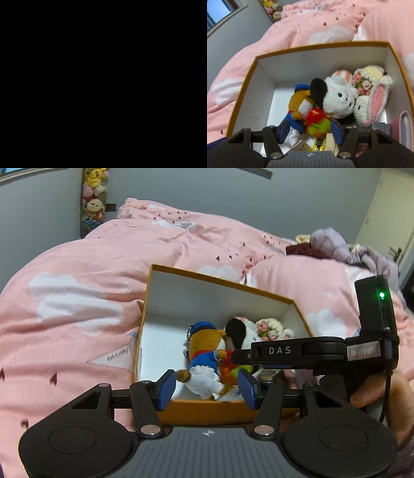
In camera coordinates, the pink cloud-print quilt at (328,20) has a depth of 337 millimetres.
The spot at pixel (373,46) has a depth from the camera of 187 millimetres.
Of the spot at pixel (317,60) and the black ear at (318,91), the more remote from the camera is the spot at pixel (317,60).
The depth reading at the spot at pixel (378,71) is 188 millimetres.
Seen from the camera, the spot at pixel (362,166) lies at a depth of 43 millimetres.
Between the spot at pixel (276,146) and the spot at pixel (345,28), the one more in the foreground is the spot at pixel (276,146).
